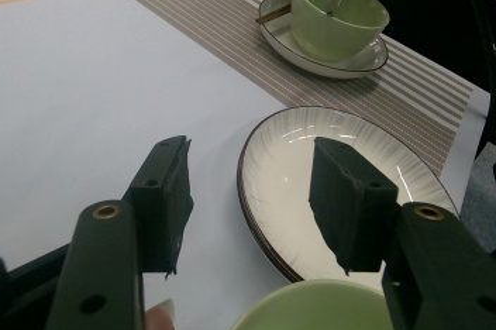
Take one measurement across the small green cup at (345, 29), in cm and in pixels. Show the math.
True size ≈ 10.4 cm
Edges: (292, 29), (383, 29)
Size in the image = 383 - 292 = 91 px
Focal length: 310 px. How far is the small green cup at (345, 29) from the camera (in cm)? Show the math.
Depth = focal length × true size / size in the image = 310 × 10.4 / 91 = 35.4 cm
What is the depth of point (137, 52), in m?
0.334
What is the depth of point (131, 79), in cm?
30.7
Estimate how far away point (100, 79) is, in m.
0.297
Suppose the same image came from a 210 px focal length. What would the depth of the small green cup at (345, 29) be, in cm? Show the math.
Depth = focal length × true size / size in the image = 210 × 10.4 / 91 = 24.0 cm
